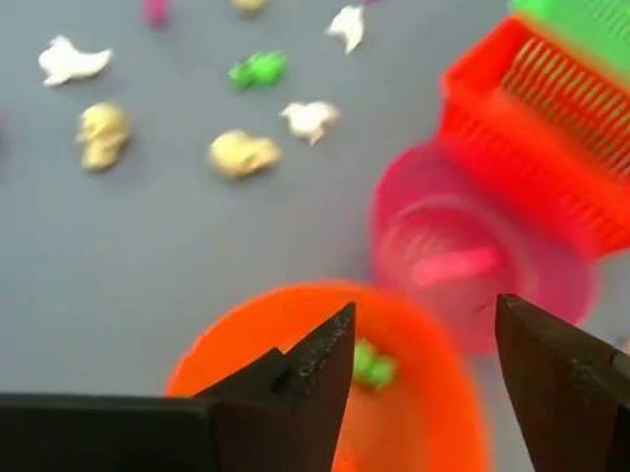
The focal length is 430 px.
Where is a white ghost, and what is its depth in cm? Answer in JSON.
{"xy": [348, 21], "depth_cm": 31.8}
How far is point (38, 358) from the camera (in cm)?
17.9
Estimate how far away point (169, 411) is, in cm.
3.5
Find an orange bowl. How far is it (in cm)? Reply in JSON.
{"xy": [412, 430], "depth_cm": 19.2}
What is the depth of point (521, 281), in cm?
25.1
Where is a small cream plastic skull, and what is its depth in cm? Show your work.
Location: (103, 137)
Opposite edges: (103, 102), (103, 169)
Span in pixels = 169 - 102 = 67 px
Real span ≈ 3.6 cm
Depth = focal length × real span / span in pixels = 430 × 3.6 / 67 = 23.1 cm
